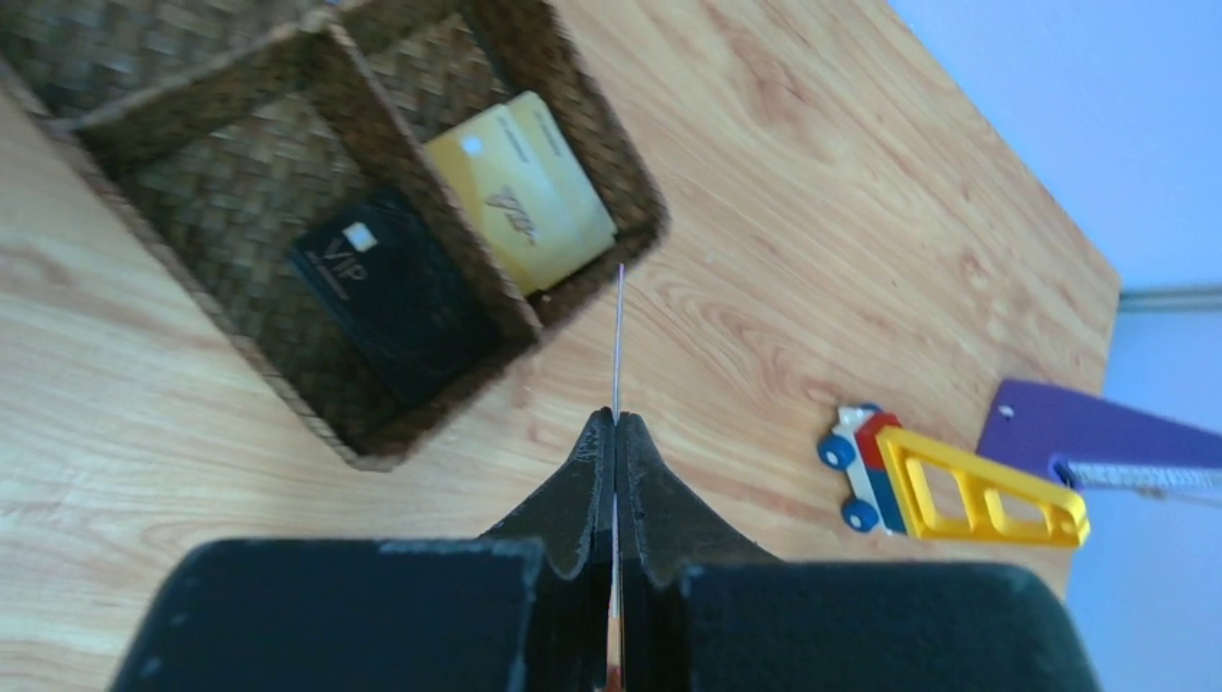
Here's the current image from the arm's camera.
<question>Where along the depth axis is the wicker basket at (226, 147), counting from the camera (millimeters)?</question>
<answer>275</answer>
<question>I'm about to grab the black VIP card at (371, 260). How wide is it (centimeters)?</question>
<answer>5.8</answer>
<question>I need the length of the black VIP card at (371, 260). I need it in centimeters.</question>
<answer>8.9</answer>
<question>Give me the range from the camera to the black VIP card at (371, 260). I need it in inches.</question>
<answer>11.1</answer>
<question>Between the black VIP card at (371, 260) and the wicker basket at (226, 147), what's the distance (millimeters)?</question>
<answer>80</answer>
